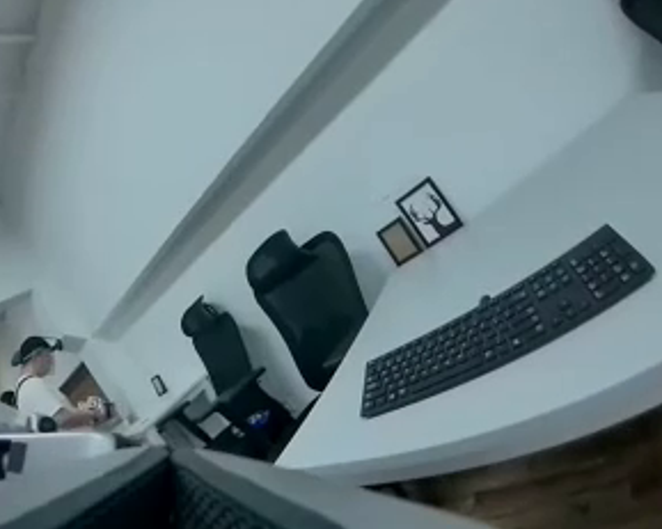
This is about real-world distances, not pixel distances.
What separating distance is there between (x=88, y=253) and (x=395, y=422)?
218.0 cm

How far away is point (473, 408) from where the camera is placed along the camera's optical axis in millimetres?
411

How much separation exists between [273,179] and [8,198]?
8.164 feet

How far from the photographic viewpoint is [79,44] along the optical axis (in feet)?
4.40

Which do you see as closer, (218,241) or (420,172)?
(420,172)

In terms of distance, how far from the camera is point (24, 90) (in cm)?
158.0

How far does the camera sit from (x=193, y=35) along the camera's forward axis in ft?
3.88

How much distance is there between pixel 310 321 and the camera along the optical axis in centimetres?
143.5

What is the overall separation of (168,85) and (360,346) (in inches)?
50.87

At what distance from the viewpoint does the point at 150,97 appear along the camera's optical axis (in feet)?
4.41

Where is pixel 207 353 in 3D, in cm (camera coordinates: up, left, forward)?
(-50.9, 67.0, 182.8)

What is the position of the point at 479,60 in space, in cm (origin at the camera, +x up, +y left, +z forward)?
(62.9, -50.8, 108.0)

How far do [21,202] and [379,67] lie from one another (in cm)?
270.4

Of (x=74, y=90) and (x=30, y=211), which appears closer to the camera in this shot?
(x=74, y=90)

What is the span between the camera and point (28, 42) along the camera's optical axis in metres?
1.39

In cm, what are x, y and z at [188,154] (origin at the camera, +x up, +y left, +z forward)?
(49.0, 58.3, 138.3)

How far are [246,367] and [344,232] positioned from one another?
0.79 meters

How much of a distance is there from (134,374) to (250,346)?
4.313 feet

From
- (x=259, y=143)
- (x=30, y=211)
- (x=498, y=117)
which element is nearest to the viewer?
(x=498, y=117)

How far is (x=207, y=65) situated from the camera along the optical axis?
3.979 feet

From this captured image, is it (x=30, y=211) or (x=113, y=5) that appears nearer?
(x=113, y=5)

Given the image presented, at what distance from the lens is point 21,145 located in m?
1.76

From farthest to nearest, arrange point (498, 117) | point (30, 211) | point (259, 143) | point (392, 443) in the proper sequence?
1. point (30, 211)
2. point (259, 143)
3. point (498, 117)
4. point (392, 443)
